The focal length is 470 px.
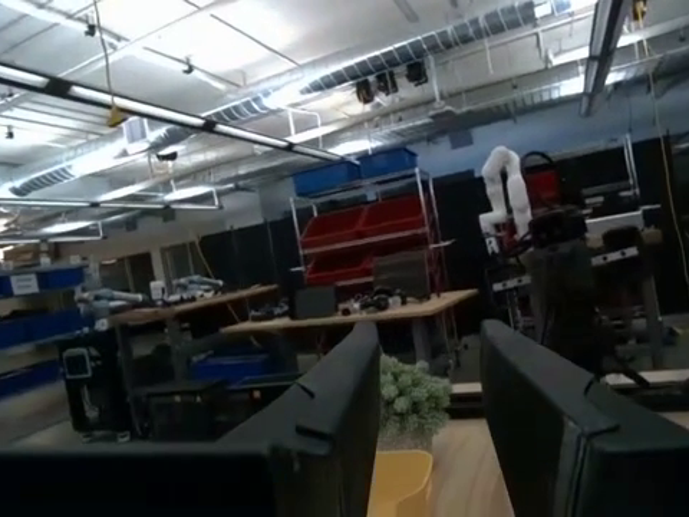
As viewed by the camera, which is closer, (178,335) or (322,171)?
(178,335)

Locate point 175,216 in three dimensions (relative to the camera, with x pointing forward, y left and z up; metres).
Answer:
(5.138, 1.804, 0.455)

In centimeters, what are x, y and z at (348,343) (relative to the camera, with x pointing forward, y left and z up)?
(9.2, -0.1, -1.7)

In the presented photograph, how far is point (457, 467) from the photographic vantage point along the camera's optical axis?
594mm

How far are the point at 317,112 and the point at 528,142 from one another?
2.19 metres

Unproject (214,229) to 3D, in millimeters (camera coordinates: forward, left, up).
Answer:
(5051, 1370, 312)

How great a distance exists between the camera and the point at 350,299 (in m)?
3.12

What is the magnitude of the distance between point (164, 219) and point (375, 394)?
545.6 centimetres

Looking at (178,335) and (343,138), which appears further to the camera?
(343,138)

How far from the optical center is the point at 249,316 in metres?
3.82

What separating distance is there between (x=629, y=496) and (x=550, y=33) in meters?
4.53

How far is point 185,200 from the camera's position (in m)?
5.20

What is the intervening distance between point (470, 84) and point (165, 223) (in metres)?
3.43

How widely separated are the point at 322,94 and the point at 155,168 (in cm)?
198.3

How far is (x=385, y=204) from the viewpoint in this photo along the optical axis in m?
3.88

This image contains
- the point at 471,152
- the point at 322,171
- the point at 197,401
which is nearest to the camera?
the point at 197,401

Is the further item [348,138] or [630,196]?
[348,138]

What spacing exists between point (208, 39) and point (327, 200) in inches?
63.06

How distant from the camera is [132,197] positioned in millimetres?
5289

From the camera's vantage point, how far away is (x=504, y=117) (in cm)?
442.1

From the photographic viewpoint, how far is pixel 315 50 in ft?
13.38

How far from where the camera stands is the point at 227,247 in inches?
190.06

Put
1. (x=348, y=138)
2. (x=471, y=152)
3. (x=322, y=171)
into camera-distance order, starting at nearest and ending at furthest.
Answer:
1. (x=322, y=171)
2. (x=471, y=152)
3. (x=348, y=138)
